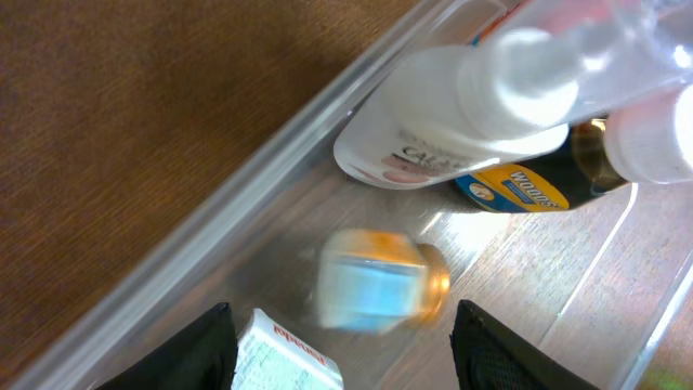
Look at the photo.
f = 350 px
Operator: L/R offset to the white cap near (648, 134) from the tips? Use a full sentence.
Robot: The lateral offset of the white cap near (648, 134) from the gripper fingertips is 9.3 centimetres right.
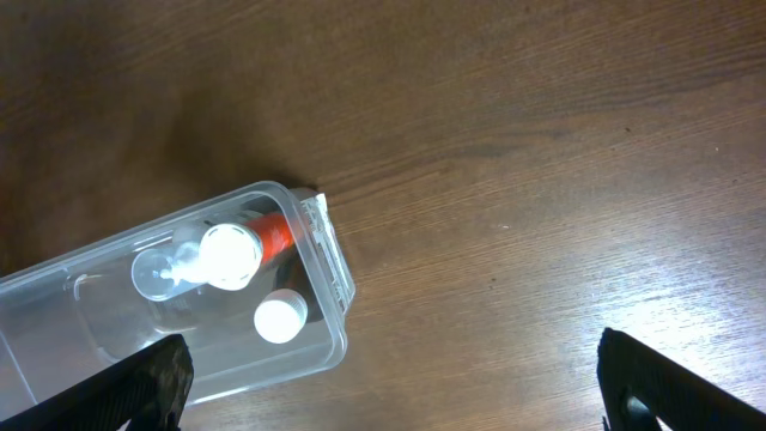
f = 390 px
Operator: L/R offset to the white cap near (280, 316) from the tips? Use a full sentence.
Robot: The lateral offset of the white cap near (280, 316) from the gripper fingertips is 6.2 centimetres left.
